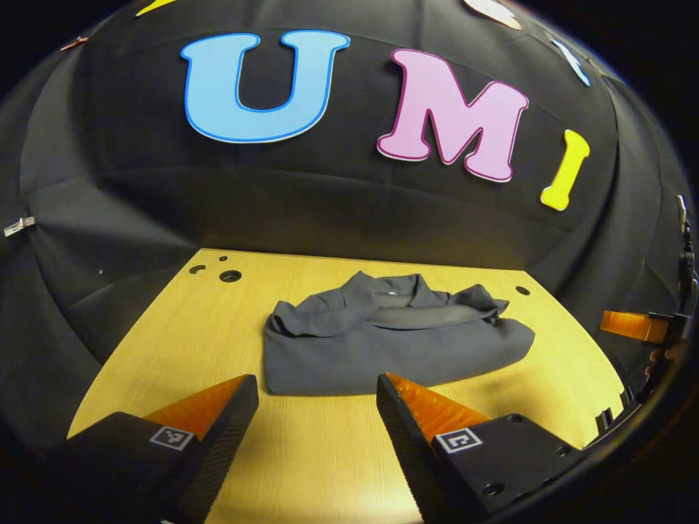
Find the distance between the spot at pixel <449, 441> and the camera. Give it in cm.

7 centimeters or so.

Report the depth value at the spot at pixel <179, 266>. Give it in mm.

About 583 millimeters from the camera.

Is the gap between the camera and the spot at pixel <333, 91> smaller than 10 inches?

No

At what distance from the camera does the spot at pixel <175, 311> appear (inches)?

16 inches from the camera.

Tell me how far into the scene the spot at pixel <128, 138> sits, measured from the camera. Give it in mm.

Roughly 320 millimeters from the viewpoint.

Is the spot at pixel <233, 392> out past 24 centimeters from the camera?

No

